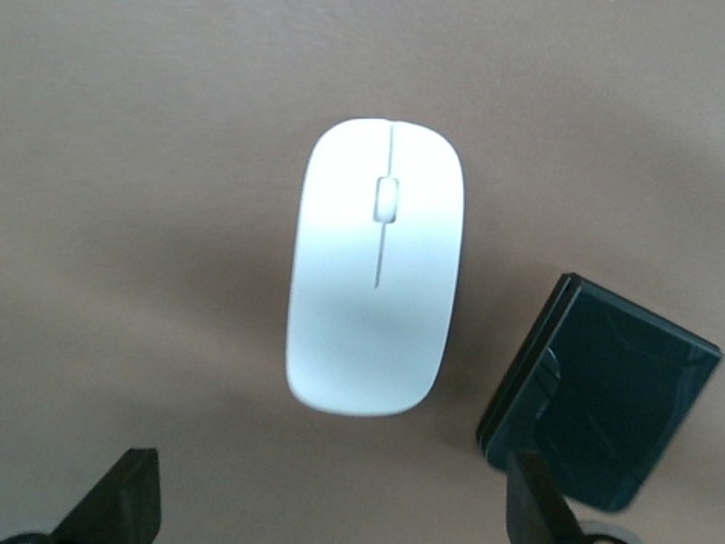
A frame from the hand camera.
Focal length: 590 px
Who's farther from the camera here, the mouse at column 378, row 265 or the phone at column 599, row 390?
The phone.
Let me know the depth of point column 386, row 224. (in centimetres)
~20.3 centimetres.
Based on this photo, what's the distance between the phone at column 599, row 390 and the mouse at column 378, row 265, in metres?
~0.109 metres.
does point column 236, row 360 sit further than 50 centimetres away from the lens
No.
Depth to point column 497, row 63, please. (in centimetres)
~21.4 centimetres.
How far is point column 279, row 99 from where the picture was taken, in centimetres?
~21.1 centimetres.
